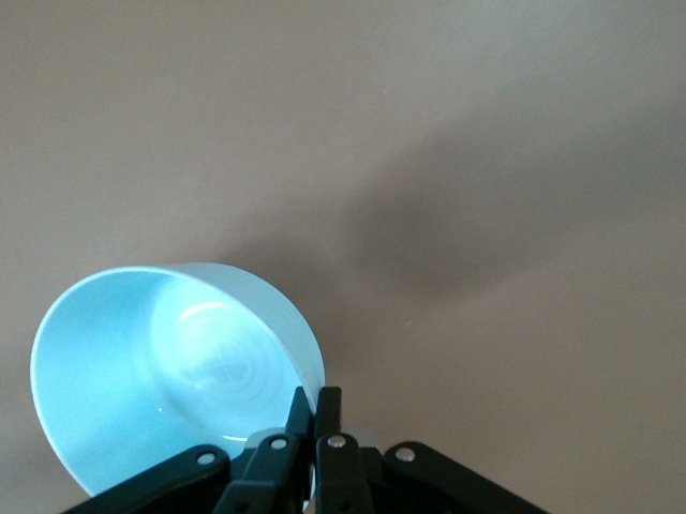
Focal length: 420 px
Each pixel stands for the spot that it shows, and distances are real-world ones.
Operator: Distance between pixel 550,214 and pixel 10,195 please
Robot: 43.0 centimeters
Operator: Distance between pixel 396,281 and pixel 382,148 please
Robot: 10.1 centimeters
Operator: Distance between pixel 462,229 and pixel 221,194 please
Robot: 18.7 centimeters
Operator: quick check: pixel 10,195 or pixel 382,148 closer to cam?
Robot: Pixel 382,148
Operator: What's the depth to pixel 619,334?
Robot: 31.1 centimeters
